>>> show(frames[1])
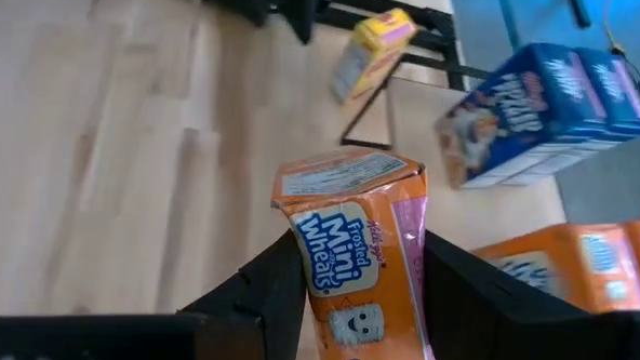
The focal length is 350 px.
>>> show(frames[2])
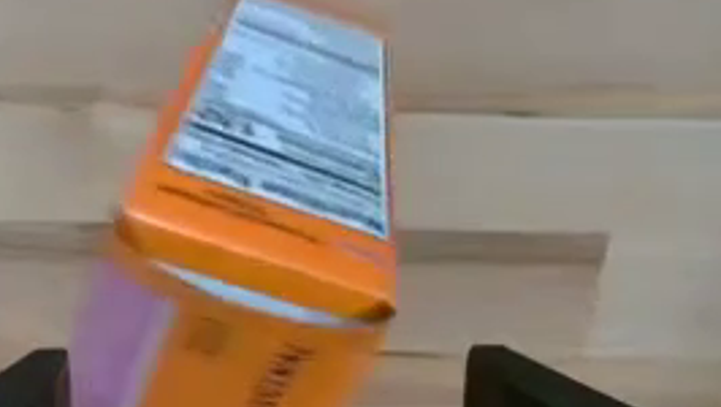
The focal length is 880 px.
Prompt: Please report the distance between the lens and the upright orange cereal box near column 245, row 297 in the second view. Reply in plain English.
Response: Depth: 0.120 meters.

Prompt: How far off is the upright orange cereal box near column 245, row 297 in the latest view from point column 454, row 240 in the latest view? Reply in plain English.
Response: I'd say 0.153 meters.

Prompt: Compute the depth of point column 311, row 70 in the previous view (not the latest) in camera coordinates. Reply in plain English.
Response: Close to 0.525 meters.

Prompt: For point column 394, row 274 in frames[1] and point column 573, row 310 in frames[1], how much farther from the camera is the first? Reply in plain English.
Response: 0.030 meters behind.

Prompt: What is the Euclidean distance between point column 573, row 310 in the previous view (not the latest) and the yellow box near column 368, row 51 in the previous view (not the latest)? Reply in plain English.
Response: 0.411 meters

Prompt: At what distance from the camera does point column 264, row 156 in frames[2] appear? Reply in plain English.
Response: Its depth is about 0.141 meters.

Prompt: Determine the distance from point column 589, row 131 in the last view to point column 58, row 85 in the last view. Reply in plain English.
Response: Just about 0.145 meters.

